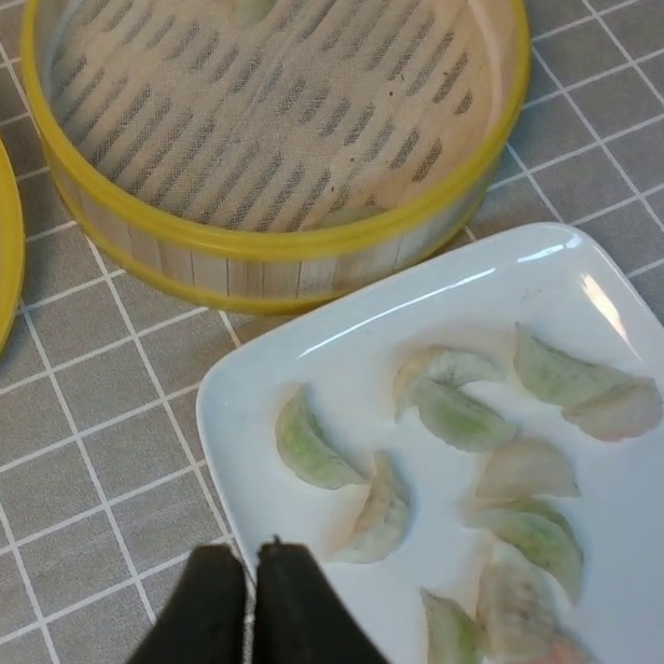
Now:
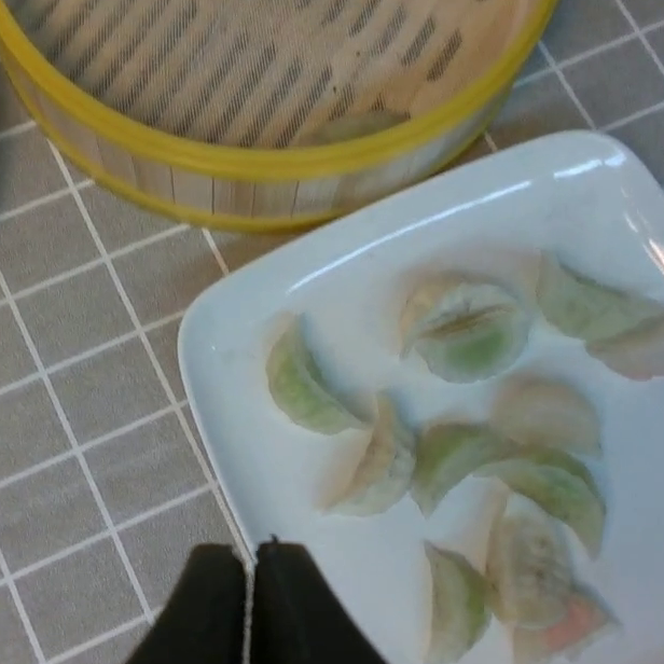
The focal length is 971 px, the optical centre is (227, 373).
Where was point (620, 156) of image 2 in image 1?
[577, 240]
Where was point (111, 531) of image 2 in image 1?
[135, 579]
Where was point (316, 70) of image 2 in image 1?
[317, 174]
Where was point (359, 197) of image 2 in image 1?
[356, 281]
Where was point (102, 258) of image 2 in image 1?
[131, 336]
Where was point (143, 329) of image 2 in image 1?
[166, 397]
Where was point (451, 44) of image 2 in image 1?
[433, 151]
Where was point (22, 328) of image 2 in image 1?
[59, 397]
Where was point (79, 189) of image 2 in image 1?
[112, 277]
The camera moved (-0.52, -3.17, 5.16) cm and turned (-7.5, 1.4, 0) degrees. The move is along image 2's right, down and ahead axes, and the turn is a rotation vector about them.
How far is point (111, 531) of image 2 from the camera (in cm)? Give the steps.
Match in image 1: (135, 579)
Lens distortion: small
Without the rotation = (135, 579) rotated by (7.5, -1.4, 0) degrees = (113, 449)
Disparity in y = 449 - 531 = -82 px
Pixels from centre = 449 - 373 = 76 px
Depth = (focal length * move down - pixels from centre * move ahead) / disparity = (971 * (-3.17) - 76 * 5.16) / (-82) = (-3078.07 - 392.16) / (-82) = -3470.23 / (-82) = 42.3 cm
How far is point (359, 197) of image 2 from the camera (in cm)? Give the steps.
Match in image 1: (356, 281)
Lens distortion: small
Without the rotation = (356, 281) rotated by (7.5, -1.4, 0) degrees = (334, 151)
Disparity in y = 151 - 197 = -46 px
Pixels from centre = 151 - 373 = -222 px
Depth = (focal length * move down - pixels from centre * move ahead) / disparity = (971 * (-3.17) - (-222) * 5.16) / (-46) = (-3078.07 - (-1145.52)) / (-46) = -1932.55 / (-46) = 42.0 cm
